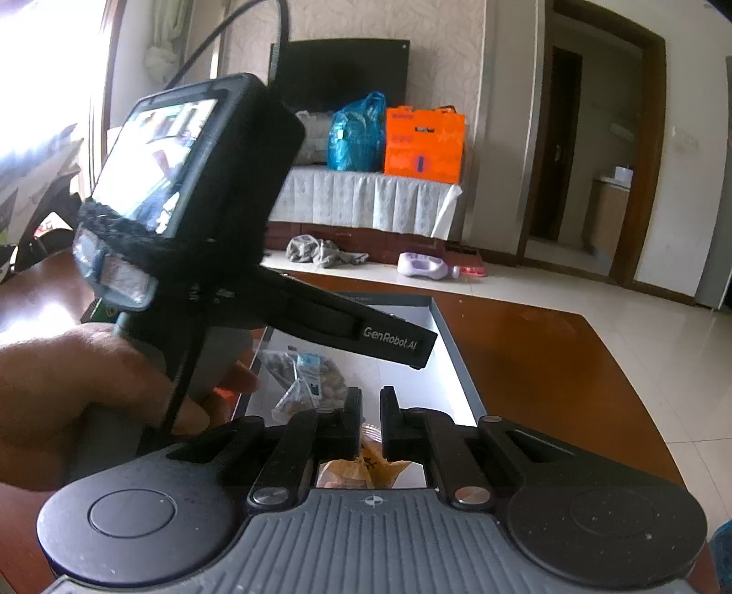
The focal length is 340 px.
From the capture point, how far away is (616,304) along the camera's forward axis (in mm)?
2009

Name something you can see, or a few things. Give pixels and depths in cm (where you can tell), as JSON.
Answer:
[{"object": "tan paper snack packet", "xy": [366, 466]}, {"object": "box", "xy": [446, 339], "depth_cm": 36.0}]

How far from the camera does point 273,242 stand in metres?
2.146

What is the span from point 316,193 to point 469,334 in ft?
5.782

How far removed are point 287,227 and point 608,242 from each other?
313.0 centimetres

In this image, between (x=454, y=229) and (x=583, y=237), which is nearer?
(x=454, y=229)

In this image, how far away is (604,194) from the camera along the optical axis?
297.1 centimetres

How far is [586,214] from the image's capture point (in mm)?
3428

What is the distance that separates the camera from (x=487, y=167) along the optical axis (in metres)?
2.108

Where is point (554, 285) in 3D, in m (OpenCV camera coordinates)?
(1.254, -0.170, 2.143)

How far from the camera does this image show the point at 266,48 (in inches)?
73.98

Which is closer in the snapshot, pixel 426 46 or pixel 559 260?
pixel 426 46

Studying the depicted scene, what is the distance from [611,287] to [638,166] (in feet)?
3.704

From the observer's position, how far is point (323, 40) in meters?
1.763

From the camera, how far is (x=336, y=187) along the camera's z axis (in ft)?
6.287

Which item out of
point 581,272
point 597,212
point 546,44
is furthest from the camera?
point 597,212

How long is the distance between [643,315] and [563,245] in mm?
1631

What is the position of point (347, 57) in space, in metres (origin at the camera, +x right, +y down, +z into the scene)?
(-0.196, -1.709, 1.815)
